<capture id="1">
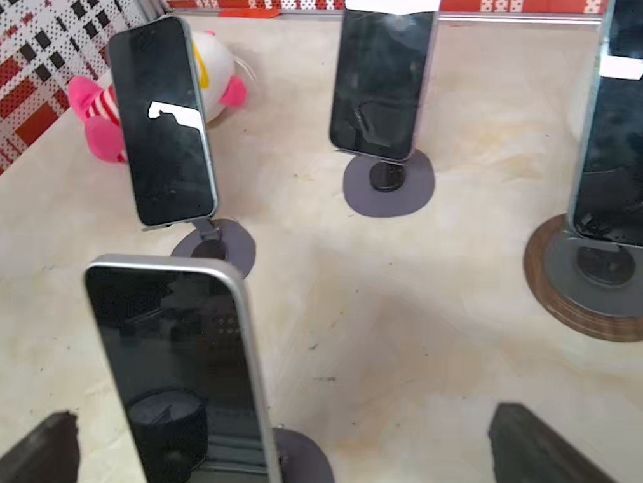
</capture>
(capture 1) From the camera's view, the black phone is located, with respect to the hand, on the left.
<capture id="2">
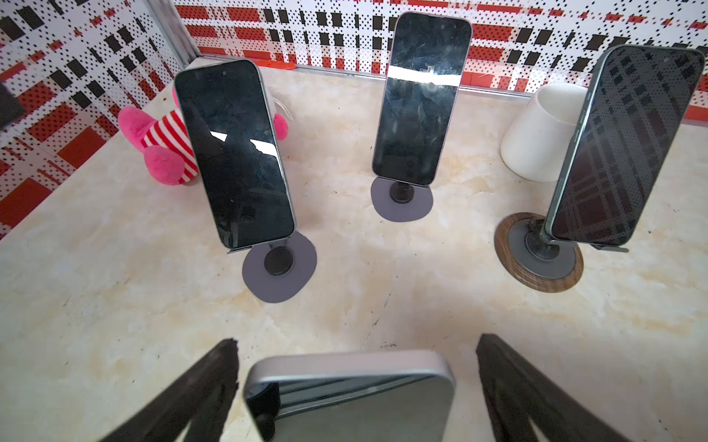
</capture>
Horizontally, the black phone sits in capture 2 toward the right.
